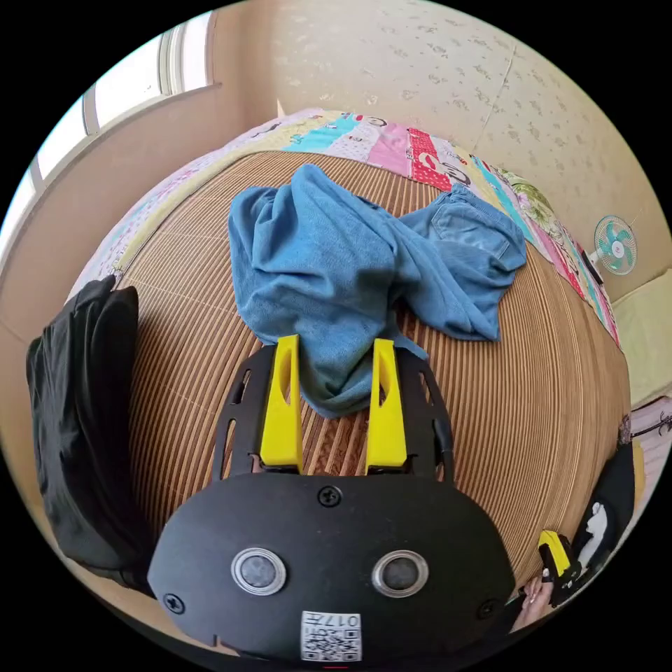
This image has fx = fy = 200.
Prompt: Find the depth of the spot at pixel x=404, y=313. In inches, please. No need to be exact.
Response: Relative to the camera, the spot at pixel x=404, y=313 sits at a depth of 8 inches.

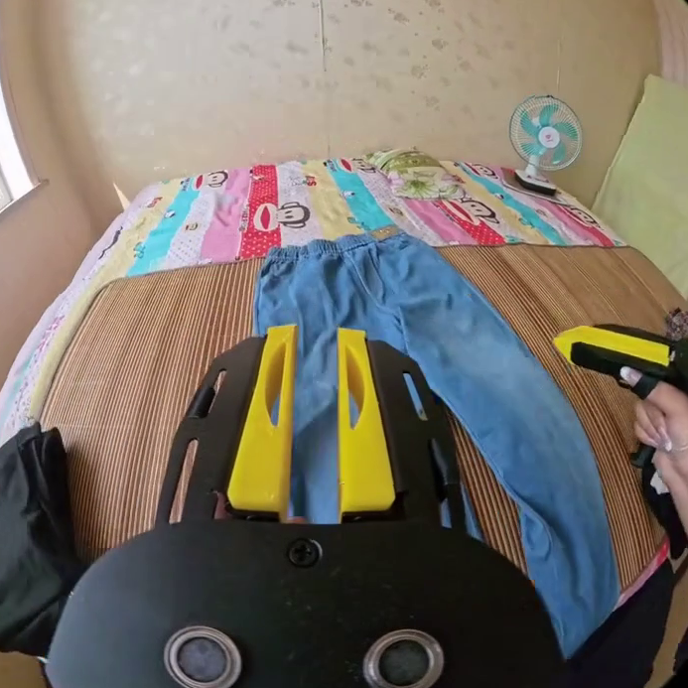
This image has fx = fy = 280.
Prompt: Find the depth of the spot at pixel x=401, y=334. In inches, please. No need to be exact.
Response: Relative to the camera, the spot at pixel x=401, y=334 sits at a depth of 17 inches.

